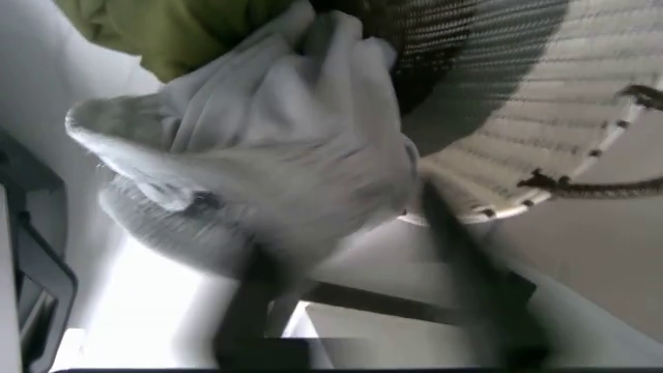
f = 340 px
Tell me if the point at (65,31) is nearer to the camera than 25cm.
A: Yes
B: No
B

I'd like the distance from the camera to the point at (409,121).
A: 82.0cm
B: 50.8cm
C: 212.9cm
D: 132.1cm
B

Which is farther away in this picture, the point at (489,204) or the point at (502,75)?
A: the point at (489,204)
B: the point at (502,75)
B

